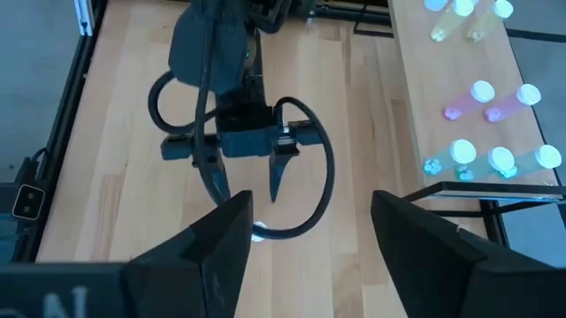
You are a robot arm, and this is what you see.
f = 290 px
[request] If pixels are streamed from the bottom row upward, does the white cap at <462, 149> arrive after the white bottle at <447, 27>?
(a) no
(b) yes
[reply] a
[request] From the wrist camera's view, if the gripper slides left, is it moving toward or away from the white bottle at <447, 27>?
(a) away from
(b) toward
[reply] a
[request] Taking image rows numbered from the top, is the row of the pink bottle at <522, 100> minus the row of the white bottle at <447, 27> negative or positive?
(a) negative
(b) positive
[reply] b
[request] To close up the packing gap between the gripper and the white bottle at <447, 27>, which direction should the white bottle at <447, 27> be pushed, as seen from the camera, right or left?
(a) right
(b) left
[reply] b
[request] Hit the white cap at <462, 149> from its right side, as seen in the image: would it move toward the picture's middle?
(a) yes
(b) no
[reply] a
